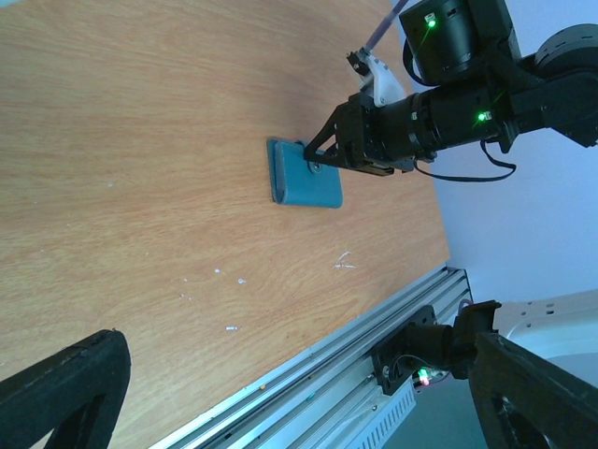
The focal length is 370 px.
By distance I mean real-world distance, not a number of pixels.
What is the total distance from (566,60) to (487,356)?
0.830ft

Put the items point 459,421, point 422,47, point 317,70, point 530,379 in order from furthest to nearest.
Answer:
point 459,421, point 317,70, point 422,47, point 530,379

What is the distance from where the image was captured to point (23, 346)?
0.229m

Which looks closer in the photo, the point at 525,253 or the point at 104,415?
the point at 104,415

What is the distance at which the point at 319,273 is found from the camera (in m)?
0.447

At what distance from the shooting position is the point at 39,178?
0.820 ft

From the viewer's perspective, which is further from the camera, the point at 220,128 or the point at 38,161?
the point at 220,128

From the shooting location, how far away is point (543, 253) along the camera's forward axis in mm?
692

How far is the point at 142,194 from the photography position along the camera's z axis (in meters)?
0.302

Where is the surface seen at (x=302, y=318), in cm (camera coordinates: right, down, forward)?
(0.7, 10.9, 41.3)

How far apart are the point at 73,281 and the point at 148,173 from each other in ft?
0.339

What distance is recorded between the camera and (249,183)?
39.0 centimetres

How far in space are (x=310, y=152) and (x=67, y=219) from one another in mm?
250

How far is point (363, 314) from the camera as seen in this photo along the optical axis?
503mm

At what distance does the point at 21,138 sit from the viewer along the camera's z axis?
0.247 meters

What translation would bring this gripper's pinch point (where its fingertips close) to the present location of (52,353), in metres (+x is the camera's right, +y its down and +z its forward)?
(-0.161, 0.052, 0.143)

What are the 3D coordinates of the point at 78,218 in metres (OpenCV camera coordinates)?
(-0.158, -0.002, 0.264)

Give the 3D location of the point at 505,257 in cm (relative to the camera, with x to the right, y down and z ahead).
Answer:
(42.6, 7.3, 73.7)

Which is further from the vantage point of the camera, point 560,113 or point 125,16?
point 125,16

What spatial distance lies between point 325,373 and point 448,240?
0.498 m

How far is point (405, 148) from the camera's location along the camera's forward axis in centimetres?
34.2

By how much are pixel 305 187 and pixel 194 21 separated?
20.8 centimetres

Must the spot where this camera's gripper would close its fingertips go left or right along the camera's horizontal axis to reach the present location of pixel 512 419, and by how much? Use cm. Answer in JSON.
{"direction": "right", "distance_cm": 4.8}

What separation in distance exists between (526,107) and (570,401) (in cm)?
25.8

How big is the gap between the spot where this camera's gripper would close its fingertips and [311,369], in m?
0.347

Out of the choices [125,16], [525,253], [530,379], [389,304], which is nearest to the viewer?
[530,379]

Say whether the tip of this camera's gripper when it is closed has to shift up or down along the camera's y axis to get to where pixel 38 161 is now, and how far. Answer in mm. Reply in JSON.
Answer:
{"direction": "up", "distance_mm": 76}
